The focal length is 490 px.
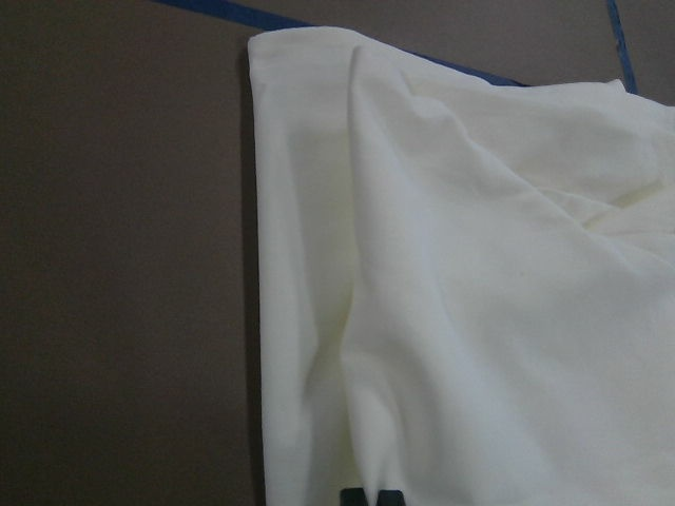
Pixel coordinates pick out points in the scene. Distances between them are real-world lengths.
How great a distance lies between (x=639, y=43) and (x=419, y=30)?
18.7 cm

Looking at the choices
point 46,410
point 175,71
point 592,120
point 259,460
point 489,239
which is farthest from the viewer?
point 592,120

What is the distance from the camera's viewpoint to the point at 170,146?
0.189m

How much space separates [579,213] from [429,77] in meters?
0.104

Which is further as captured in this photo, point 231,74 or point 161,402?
point 231,74

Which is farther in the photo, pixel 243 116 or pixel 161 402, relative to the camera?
pixel 243 116

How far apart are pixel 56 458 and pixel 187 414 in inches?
1.56

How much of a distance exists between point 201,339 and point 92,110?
0.309 ft

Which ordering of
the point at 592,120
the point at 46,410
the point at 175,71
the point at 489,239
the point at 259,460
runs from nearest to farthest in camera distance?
the point at 46,410 < the point at 259,460 < the point at 175,71 < the point at 489,239 < the point at 592,120

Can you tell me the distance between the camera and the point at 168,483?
0.158 m

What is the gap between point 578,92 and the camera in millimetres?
273

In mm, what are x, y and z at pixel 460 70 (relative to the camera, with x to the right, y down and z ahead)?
(64, -97, 257)

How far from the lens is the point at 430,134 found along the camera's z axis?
0.212 meters

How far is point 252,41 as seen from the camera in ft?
0.695

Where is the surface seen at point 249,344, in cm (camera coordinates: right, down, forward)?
(-3.2, 3.2, 18.0)

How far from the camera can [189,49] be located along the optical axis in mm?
203

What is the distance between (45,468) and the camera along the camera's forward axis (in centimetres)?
14.7

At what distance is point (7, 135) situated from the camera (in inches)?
6.61

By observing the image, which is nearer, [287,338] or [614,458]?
[287,338]

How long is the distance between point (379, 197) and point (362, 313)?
0.044m

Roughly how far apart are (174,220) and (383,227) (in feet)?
0.253

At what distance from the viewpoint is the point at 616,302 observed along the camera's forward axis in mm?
235

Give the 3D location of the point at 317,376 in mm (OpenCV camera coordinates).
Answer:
(-7, 45, 181)
